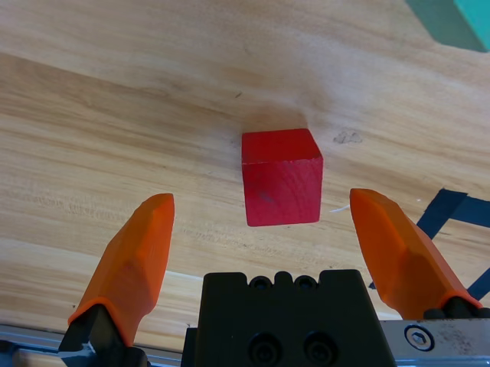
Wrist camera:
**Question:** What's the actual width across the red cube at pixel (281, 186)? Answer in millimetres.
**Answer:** 40

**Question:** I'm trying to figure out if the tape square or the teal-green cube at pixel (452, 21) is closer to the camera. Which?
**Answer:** teal-green cube

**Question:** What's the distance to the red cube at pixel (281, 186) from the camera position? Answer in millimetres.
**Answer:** 153

